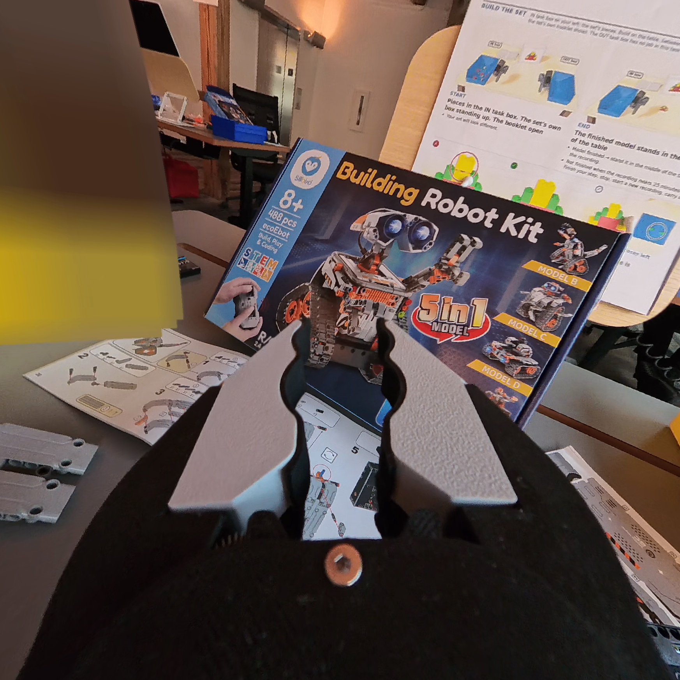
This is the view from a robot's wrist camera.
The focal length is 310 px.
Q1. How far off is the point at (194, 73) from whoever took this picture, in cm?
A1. 500.2

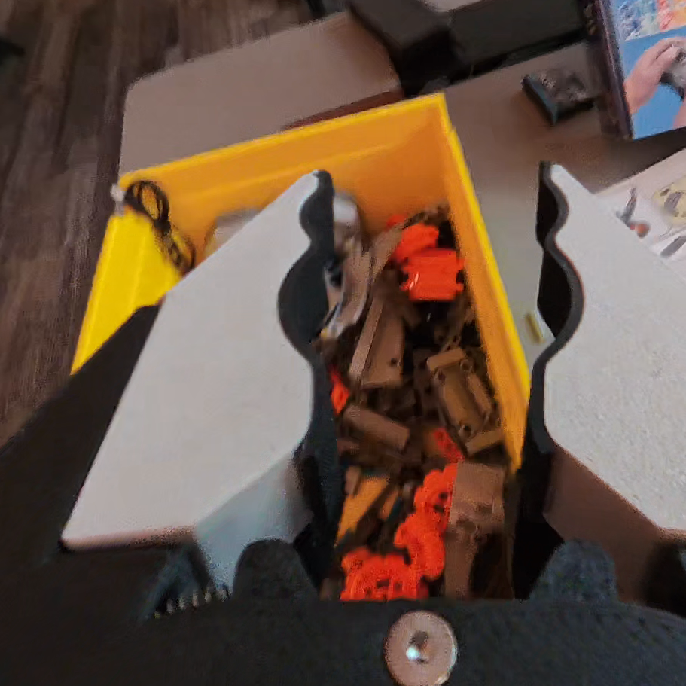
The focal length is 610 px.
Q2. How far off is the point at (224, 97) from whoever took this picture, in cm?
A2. 58.7

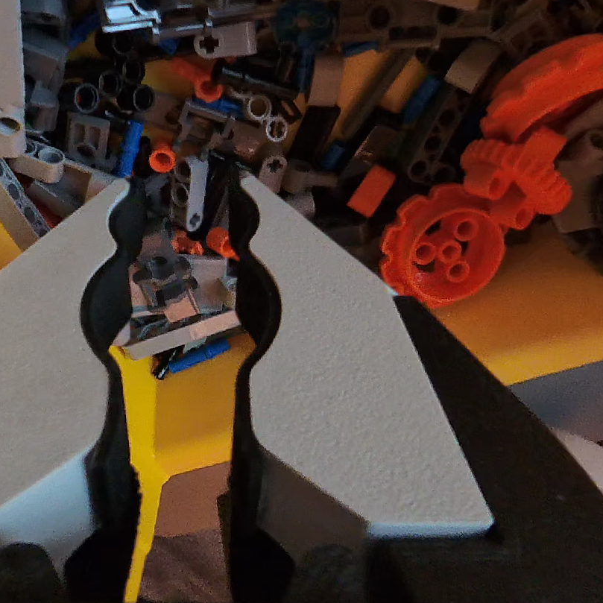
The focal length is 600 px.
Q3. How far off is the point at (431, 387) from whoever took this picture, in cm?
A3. 8.6

